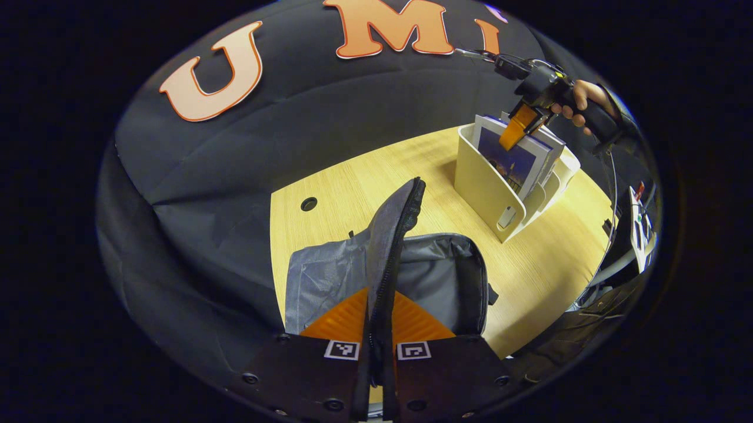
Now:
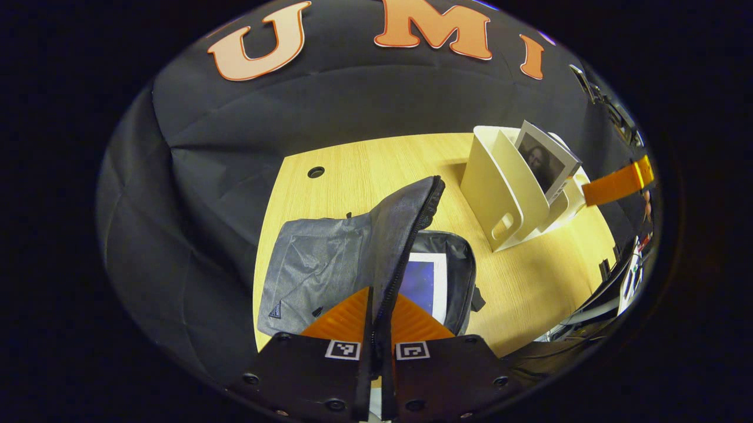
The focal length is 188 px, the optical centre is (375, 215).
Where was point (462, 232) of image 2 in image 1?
[468, 232]
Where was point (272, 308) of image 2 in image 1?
hidden
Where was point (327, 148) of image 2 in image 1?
[313, 176]
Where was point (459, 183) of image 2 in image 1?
[453, 184]
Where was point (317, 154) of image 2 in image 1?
[303, 184]
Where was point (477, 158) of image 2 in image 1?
[465, 157]
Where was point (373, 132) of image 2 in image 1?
[354, 150]
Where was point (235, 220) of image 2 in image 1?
[239, 265]
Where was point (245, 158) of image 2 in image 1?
[234, 200]
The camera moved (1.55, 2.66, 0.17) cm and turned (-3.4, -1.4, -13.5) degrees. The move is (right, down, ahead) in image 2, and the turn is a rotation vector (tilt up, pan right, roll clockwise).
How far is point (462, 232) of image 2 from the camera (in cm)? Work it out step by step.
Match in image 1: (468, 232)
Lens distortion: too large to triangulate
Depth by eye ~ 38.1 cm
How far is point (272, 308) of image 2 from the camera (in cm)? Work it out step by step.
Match in image 1: hidden, so can't triangulate
Depth by eye ~ 27.1 cm
